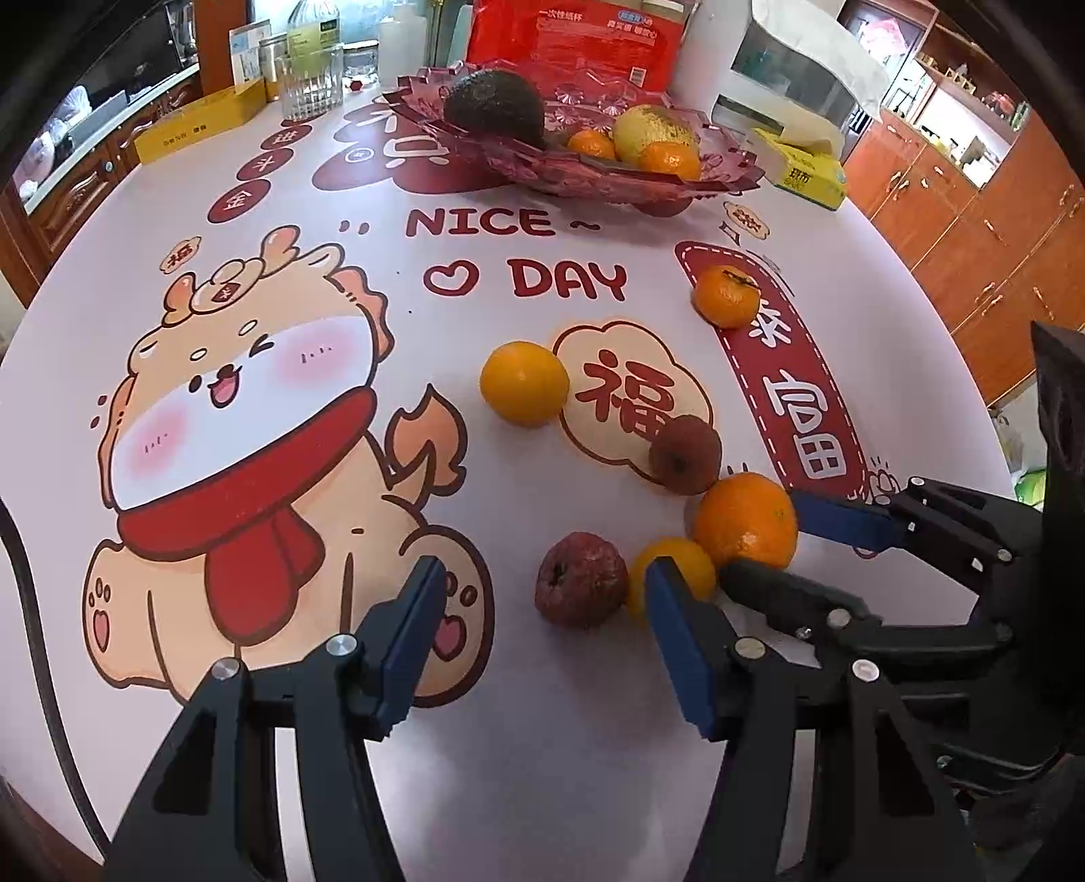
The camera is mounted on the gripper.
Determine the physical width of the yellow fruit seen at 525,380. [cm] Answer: 3.3 centimetres or so.
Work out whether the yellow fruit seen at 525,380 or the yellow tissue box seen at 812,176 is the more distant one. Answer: The yellow tissue box is the farther one.
